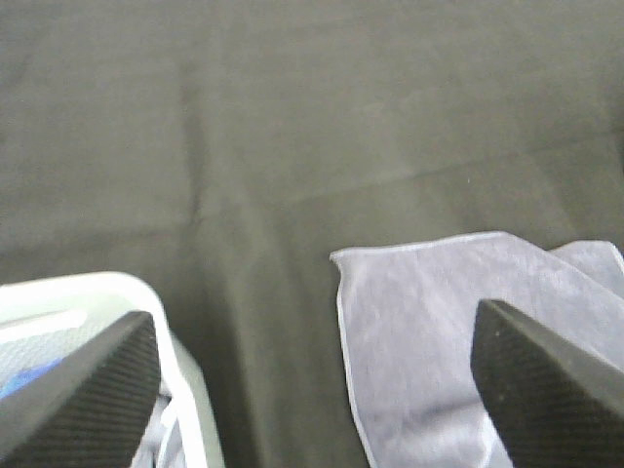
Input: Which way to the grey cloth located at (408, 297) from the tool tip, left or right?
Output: Right
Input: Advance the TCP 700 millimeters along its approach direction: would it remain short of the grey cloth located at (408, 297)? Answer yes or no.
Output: No
